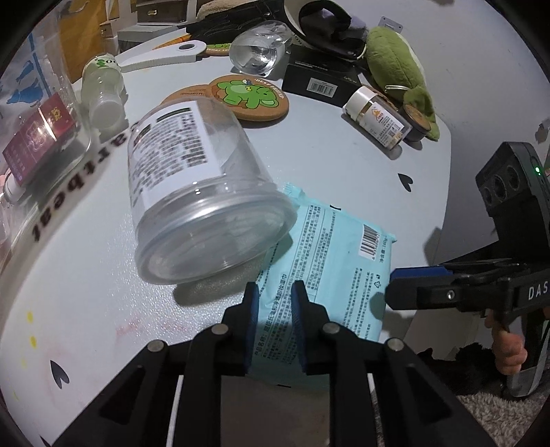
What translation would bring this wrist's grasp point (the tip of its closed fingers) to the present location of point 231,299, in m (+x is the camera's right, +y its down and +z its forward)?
(-0.029, 0.009, 0.006)

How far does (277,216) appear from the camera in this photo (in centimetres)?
9.8

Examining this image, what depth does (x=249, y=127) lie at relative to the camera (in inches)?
7.54

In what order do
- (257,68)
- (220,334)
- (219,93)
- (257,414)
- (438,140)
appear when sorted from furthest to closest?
1. (438,140)
2. (257,68)
3. (219,93)
4. (257,414)
5. (220,334)

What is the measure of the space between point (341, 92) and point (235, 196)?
0.23m

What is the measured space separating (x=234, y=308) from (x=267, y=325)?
0.095 ft

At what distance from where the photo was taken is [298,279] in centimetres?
11.9

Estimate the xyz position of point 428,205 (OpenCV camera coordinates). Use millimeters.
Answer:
(190, -36, 208)

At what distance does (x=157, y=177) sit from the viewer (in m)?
0.08

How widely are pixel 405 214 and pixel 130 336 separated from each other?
0.27 m

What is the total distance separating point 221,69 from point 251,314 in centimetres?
31.6

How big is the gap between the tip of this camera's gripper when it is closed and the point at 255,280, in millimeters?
14

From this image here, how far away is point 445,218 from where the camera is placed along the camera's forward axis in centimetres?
21.0

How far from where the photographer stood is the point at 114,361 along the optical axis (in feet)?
0.34

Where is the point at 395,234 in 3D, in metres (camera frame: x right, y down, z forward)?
(0.117, -0.001, 0.180)

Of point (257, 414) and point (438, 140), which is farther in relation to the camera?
point (438, 140)

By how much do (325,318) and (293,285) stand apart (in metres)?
0.03

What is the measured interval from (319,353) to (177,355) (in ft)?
0.18

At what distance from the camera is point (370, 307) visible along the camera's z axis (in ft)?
0.38

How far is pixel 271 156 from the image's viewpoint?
18.3cm

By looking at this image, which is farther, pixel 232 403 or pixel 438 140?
pixel 438 140

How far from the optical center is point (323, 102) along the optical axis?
9.07 inches

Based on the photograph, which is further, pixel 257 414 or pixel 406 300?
pixel 257 414

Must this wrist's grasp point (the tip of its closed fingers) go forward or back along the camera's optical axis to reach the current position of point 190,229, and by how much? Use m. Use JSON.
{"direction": "back", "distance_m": 0.051}

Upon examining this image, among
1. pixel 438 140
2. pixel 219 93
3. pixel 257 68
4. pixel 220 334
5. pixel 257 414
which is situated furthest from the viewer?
pixel 438 140

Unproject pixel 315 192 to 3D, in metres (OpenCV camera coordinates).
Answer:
(0.036, -0.037, 0.177)

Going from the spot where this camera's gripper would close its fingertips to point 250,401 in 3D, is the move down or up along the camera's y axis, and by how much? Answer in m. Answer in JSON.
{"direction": "down", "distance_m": 0.081}
